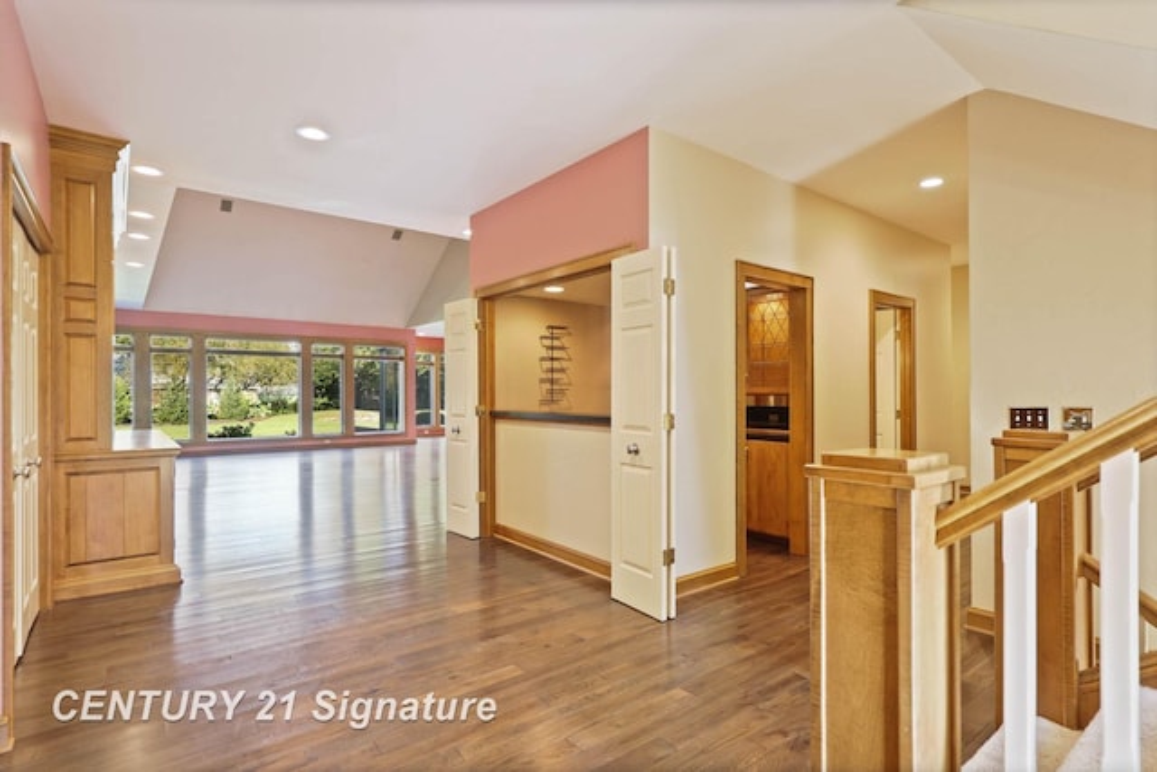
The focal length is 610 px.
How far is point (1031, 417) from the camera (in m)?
2.99
